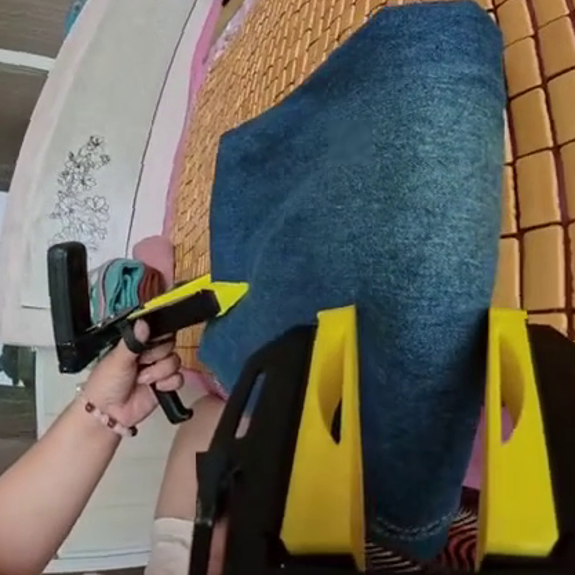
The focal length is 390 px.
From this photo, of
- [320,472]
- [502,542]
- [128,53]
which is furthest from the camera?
[128,53]

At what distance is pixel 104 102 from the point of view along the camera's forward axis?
123.5 centimetres

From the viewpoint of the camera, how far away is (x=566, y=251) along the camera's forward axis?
138 millimetres

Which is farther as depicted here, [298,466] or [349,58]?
[349,58]

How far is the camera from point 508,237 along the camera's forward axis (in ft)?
0.557

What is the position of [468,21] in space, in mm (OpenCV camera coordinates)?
(68, -118, 133)

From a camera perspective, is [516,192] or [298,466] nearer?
[298,466]

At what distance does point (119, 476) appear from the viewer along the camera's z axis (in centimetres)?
122.5

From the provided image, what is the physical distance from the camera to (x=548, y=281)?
144 millimetres

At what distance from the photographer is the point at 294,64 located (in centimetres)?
47.6

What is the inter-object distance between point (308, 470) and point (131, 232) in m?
1.328

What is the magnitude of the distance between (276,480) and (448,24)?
176 millimetres

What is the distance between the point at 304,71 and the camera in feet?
1.466

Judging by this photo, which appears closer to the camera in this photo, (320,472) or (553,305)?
(320,472)

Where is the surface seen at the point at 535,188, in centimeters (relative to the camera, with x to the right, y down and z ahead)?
(11.5, -5.0, 15.5)

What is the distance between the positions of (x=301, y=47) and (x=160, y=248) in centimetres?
64.9

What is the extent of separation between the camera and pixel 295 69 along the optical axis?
471 millimetres

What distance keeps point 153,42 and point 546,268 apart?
1.601 meters

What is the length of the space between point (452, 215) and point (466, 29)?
87 millimetres

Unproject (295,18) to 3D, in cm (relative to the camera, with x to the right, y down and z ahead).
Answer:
(-1.6, -40.2, 51.9)

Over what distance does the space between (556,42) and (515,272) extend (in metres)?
0.130

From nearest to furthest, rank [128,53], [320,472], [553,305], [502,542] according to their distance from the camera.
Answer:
1. [502,542]
2. [320,472]
3. [553,305]
4. [128,53]

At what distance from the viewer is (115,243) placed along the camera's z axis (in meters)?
1.249
